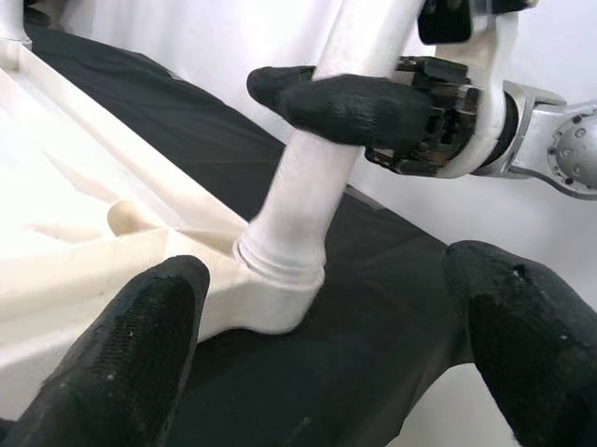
Input: I'd like the distance from the camera to point (307, 221). Measure in m.
Output: Approximately 0.194 m.
Input: Q: distance between point (521, 429) and point (503, 26)? Measure in m.
Output: Approximately 0.177 m.
Input: depth of point (522, 293)
Measure in m.
Output: Approximately 0.072 m.
Input: So how far is point (307, 221) from point (284, 214)? Measure in m.
Output: Approximately 0.012 m.
